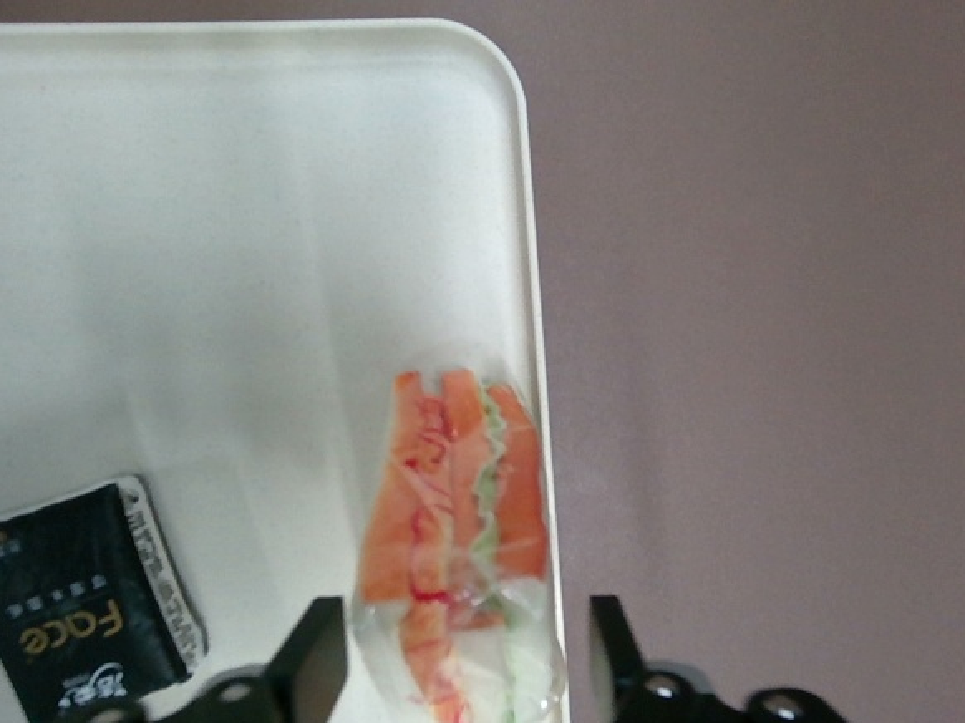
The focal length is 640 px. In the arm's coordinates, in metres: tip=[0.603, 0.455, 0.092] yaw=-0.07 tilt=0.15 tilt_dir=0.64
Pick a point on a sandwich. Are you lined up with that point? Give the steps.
Sandwich: pixel (458, 548)
Spot straight below the gripper: (469, 601)
Gap right in the image ≈ -0.003 m
Gap up in the image ≈ 0.012 m
Image right, in the arm's axes = (cos(yaw), sin(yaw)) = (cos(-0.07), sin(-0.07)) = (0.998, -0.070)
Image up, in the arm's axes = (-sin(yaw), cos(yaw)) = (0.070, 0.998)
Move = gap right × image right + gap up × image up = -0.003 × (0.998, -0.070) + 0.012 × (0.070, 0.998) = (-0.002, 0.012) m
Target = tip + move = (0.603, 0.455) + (-0.002, 0.012) = (0.601, 0.467) m
Distance to move = √((-0.002)² + 0.012²) = 0.012 m
Lined up (within 0.02 m)? 0.012 < 0.02, so yes
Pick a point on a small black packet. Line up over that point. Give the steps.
Small black packet: pixel (83, 606)
Spot straight below the gripper: (469, 601)
Gap right in the image ≈ -0.125 m
Gap up in the image ≈ -0.015 m
Image right, in the arm's axes = (cos(yaw), sin(yaw)) = (cos(-0.07), sin(-0.07)) = (0.998, -0.070)
Image up, in the arm's axes = (-sin(yaw), cos(yaw)) = (0.070, 0.998)
Move = gap right × image right + gap up × image up = -0.125 × (0.998, -0.070) + (-0.015) × (0.070, 0.998) = (-0.126, -0.006) m
Target = tip + move = (0.603, 0.455) + (-0.126, -0.006) = (0.477, 0.449) m
Distance to move = √((-0.126)² + (-0.006)²) = 0.126 m
Already lined up (within 0.02 m)? 0.126 ≥ 0.02, so no
